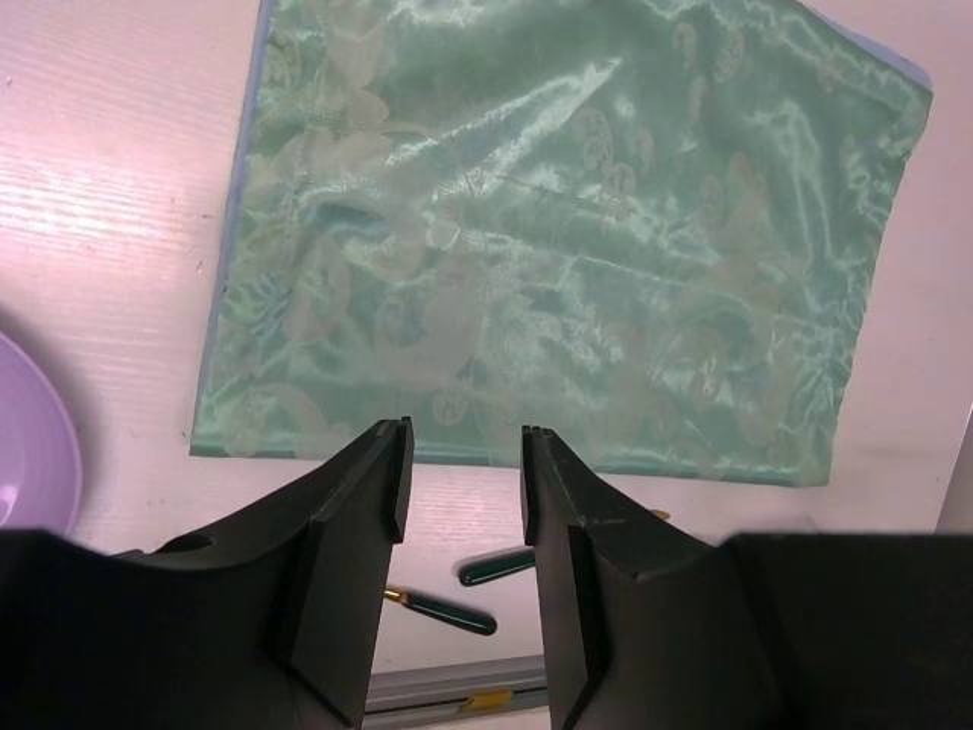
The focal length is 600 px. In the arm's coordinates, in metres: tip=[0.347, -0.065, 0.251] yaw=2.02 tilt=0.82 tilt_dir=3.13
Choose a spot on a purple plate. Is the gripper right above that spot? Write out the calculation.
Purple plate: at (38, 440)
Spot straight below the gripper: (312, 337)
Gap right in the picture: about -0.140 m
Gap up in the picture: about -0.046 m
Picture right, in the arm's axes = (cos(yaw), sin(yaw)) = (cos(2.02), sin(2.02)) = (-0.434, 0.901)
Picture up, in the arm's axes = (-sin(yaw), cos(yaw)) = (-0.901, -0.434)
Move = gap right * picture right + gap up * picture up = -0.140 * (-0.434, 0.901) + (-0.046) * (-0.901, -0.434) = (0.102, -0.106) m
New position = tip + move = (0.347, -0.065) + (0.102, -0.106) = (0.449, -0.171) m
Distance to move = sqrt(0.102^2 + (-0.106)^2) = 0.147 m
Lined up (within 0.02 m)? 0.147 >= 0.02, so no
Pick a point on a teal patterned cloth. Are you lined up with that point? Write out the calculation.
Teal patterned cloth: at (589, 219)
Spot straight below the gripper: (312, 337)
Gap right in the picture: about 0.191 m
Gap up in the picture: about 0.076 m
Picture right, in the arm's axes = (cos(yaw), sin(yaw)) = (cos(2.02), sin(2.02)) = (-0.434, 0.901)
Picture up, in the arm's axes = (-sin(yaw), cos(yaw)) = (-0.901, -0.434)
Move = gap right * picture right + gap up * picture up = 0.191 * (-0.434, 0.901) + 0.076 * (-0.901, -0.434) = (-0.151, 0.139) m
New position = tip + move = (0.347, -0.065) + (-0.151, 0.139) = (0.196, 0.074) m
Distance to move = sqrt((-0.151)^2 + 0.139^2) = 0.205 m
Lined up (within 0.02 m)? 0.205 >= 0.02, so no
